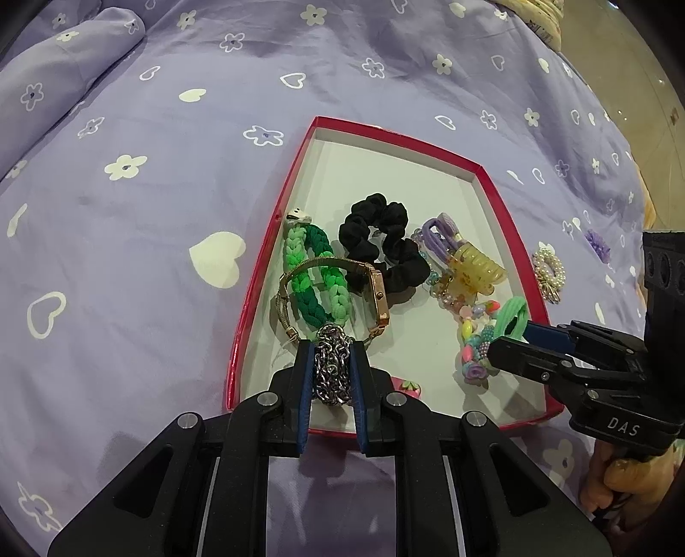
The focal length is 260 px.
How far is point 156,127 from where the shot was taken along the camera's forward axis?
20.5 cm

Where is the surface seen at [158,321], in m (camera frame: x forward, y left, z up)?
(0.123, 0.095, -0.022)

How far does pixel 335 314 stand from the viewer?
5.78 inches

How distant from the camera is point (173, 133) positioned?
0.205m

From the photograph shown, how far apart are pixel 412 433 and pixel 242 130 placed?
282mm

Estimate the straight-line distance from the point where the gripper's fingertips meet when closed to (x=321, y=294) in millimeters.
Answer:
39

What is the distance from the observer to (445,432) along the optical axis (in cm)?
6.5

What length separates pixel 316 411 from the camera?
12.4cm

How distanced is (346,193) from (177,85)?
0.995 feet

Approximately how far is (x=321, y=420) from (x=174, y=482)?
90mm

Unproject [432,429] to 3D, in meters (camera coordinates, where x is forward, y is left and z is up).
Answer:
(0.064, -0.029, -0.043)

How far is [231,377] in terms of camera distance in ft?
0.339

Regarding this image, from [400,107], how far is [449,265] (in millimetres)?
289

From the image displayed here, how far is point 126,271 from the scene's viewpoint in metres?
0.131

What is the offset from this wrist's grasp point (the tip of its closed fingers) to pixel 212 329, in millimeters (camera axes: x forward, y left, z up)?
(1, 64, 9)

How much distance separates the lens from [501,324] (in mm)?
135

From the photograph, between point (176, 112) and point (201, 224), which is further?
point (176, 112)

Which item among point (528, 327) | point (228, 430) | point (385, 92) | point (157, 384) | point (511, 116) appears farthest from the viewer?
point (511, 116)

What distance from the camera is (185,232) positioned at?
15.7 centimetres

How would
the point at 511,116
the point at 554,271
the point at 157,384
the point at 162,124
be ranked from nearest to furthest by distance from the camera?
the point at 157,384 < the point at 162,124 < the point at 554,271 < the point at 511,116

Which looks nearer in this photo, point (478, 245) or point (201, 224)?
point (201, 224)

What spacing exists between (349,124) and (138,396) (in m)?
0.303

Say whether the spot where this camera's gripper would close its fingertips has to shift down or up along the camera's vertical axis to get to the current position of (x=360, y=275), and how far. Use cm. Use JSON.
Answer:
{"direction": "up", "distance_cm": 3.9}

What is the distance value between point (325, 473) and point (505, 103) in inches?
25.34

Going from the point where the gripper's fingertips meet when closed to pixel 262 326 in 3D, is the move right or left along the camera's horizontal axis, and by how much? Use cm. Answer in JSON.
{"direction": "left", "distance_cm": 3.7}

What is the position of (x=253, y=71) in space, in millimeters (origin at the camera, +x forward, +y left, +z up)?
(284, 114, 308)

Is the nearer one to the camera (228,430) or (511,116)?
(228,430)
